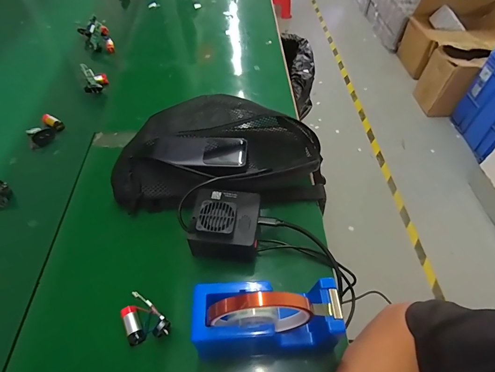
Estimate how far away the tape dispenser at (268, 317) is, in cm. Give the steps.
Opposite edges: (190, 324), (343, 316)
Actual size ≈ 13.7 cm
Apparent size = √((343 - 190)² + (324 - 316)²) = 153 px
Focal length ≈ 310 px
Depth = focal length · actual size / apparent size = 310 · 13.7 / 153 = 27.8 cm
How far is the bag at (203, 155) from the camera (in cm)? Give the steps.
Opposite edges: (110, 177), (324, 177)
Actual size ≈ 29.7 cm
Apparent size = 324 - 110 = 214 px
Depth = focal length · actual size / apparent size = 310 · 29.7 / 214 = 43.0 cm
